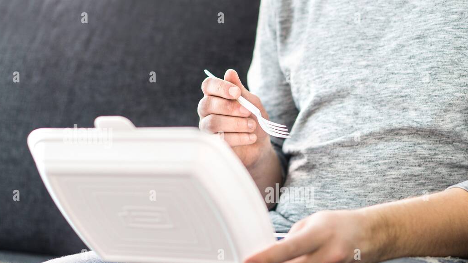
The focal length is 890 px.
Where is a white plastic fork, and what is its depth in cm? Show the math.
Pixel: (259, 117)
Opposite edges: (203, 69), (286, 138)
Size in the image = √((286 − 203)² + (138 − 69)²) = 108 px
Actual size ≈ 14.5 cm
Depth = focal length × actual size ÷ size in the image = 890 × 14.5 ÷ 108 = 119.5 cm
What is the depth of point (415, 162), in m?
1.188
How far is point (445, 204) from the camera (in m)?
1.007
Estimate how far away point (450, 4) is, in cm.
121.6
